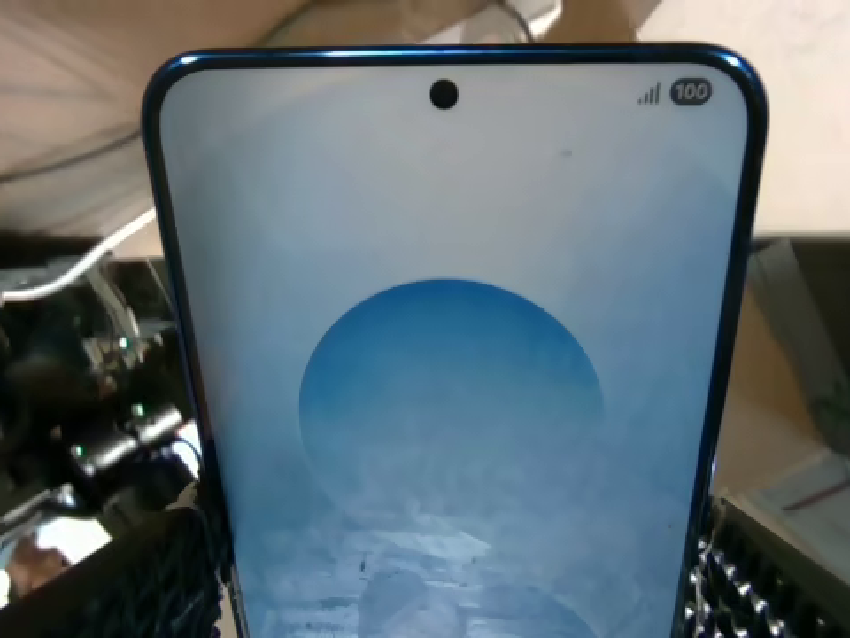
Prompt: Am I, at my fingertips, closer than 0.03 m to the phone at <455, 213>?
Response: no

